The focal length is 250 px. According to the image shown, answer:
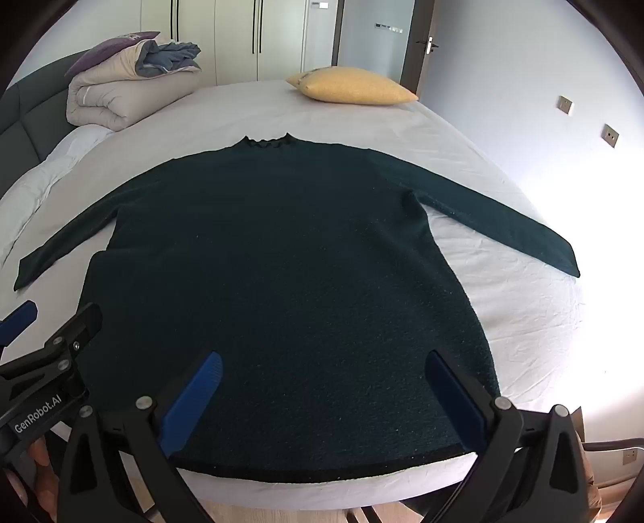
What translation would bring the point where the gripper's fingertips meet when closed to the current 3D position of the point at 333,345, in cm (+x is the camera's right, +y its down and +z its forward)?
(0.8, 1.7, 6.5)

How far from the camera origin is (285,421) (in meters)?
0.155

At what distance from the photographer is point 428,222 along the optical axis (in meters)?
0.299

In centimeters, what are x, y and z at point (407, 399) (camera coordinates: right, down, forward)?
(6.7, 9.3, 16.7)

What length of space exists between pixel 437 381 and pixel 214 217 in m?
0.295

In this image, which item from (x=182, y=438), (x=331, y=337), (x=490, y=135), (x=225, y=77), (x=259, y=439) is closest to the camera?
(x=182, y=438)

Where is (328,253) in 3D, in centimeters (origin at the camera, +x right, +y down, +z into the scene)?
(0.7, -2.7, 26.1)

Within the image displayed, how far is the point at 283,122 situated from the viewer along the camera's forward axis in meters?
0.532

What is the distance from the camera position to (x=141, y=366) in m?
0.167

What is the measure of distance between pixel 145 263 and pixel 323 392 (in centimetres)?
24.4

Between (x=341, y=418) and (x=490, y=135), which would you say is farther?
(x=490, y=135)

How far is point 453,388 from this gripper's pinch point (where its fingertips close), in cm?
7.2

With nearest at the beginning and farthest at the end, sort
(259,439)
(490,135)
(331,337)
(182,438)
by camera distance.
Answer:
(182,438), (259,439), (331,337), (490,135)

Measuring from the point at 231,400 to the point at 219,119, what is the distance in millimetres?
740

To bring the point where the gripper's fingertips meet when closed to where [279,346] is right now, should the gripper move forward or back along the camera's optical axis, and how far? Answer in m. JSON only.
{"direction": "forward", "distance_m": 0.064}

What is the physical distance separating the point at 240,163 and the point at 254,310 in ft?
0.935

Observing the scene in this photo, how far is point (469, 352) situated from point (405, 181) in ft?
0.926

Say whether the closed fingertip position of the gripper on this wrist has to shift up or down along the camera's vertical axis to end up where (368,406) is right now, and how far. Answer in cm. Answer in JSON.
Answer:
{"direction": "down", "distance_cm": 5.8}

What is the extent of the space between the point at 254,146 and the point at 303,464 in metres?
0.496

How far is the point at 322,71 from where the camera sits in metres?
0.628

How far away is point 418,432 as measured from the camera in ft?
0.491

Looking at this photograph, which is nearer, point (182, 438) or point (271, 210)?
point (182, 438)

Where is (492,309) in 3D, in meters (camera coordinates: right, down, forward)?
(0.193, 0.034, 0.229)

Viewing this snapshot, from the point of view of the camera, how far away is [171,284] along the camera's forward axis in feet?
0.734

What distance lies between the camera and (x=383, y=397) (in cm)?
16.8

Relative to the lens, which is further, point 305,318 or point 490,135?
point 490,135

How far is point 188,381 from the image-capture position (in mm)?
76
